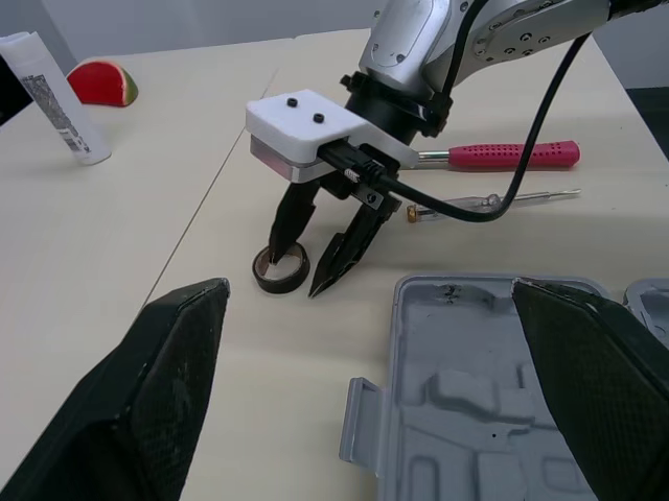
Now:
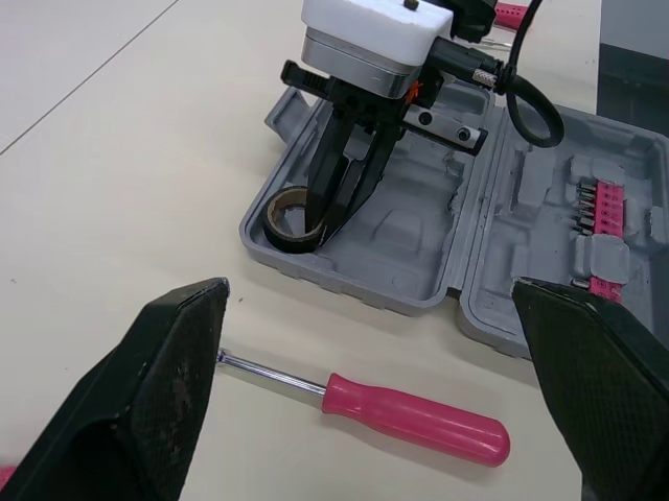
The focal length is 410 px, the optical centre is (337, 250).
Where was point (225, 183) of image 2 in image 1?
out of view
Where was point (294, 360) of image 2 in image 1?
out of view
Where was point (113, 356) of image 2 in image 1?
on the gripper
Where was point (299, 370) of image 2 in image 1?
out of view
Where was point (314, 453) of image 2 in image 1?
out of view
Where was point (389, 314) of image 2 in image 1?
out of view
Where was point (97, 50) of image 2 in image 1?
[99, 346]
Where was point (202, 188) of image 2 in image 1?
out of view
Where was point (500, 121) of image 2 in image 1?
hidden
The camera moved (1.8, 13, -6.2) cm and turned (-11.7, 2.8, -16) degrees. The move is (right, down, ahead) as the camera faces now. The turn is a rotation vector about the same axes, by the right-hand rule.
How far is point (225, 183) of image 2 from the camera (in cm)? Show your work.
In image 1: out of view, so can't triangulate
Depth by eye ≈ 26.6 cm
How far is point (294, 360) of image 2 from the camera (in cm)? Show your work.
In image 1: out of view, so can't triangulate
Depth by eye ≈ 21.0 cm
